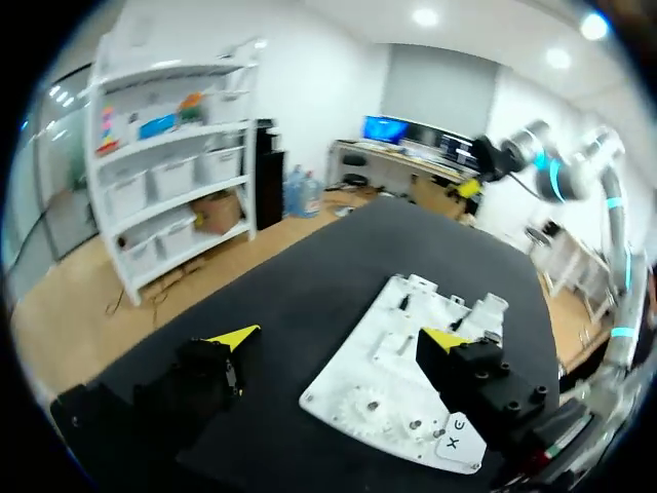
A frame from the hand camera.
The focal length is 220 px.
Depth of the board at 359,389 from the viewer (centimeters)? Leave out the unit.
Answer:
21.4
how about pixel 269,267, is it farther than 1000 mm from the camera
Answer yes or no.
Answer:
No.
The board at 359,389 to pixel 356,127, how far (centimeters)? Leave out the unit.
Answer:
310.6
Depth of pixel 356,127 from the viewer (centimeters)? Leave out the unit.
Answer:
267.3
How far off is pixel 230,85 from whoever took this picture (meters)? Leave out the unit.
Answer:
1.194
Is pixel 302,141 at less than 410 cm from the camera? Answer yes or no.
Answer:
Yes.
